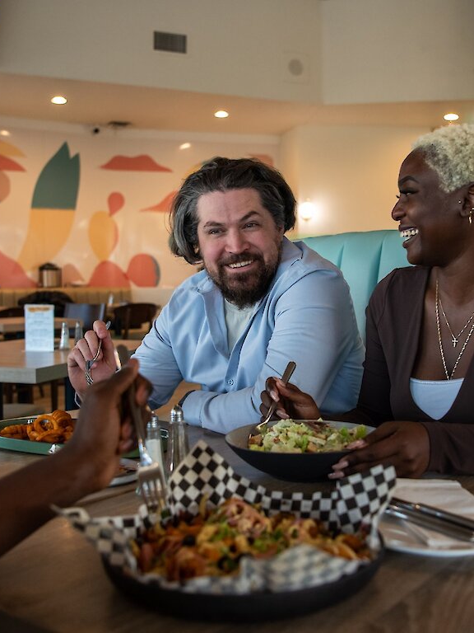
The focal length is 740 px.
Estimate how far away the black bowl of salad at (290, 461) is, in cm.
116.9
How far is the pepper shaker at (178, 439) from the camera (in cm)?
116.4
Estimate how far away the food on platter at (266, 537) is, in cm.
74.6
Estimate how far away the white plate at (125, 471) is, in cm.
114.5
